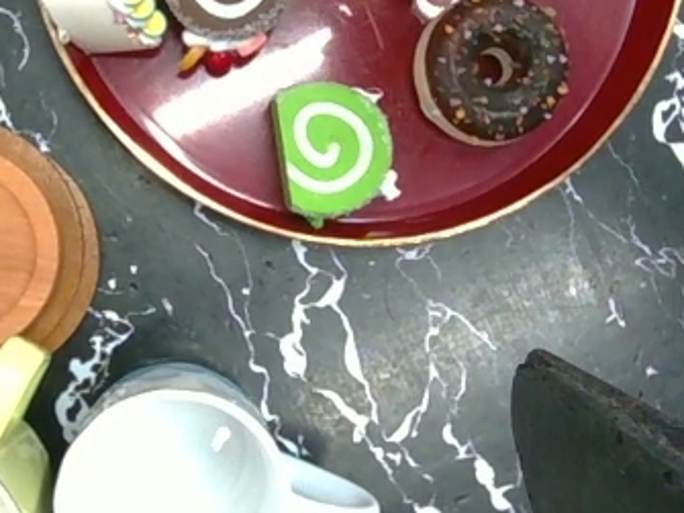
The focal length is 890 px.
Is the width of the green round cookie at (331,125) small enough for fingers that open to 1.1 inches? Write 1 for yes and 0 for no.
0
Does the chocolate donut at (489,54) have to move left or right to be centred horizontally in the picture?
left
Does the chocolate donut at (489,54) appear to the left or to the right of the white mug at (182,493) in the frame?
right
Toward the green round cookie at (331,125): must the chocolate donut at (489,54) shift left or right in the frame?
left
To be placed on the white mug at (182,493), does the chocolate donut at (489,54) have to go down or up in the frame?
down
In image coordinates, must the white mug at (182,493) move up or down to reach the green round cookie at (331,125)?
up
